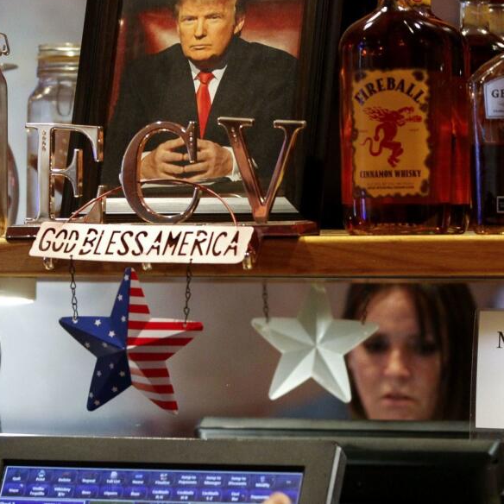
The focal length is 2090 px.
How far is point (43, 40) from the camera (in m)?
2.502
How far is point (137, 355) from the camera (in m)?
2.080
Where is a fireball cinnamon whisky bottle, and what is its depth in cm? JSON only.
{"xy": [404, 116], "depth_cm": 201.9}
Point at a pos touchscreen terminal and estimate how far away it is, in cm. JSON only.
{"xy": [152, 469], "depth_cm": 216.7}
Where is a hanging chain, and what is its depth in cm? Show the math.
Pixel: (187, 292)
Endpoints: (185, 324), (190, 260)
Span in pixels = sqrt((190 - 185)^2 + (324 - 260)^2) = 64 px
Real span ≈ 6.4 cm
Distance from the camera = focal length * real span / span in pixels = 2090 * 6.4 / 64 = 209.0 cm
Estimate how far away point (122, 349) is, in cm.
207.5
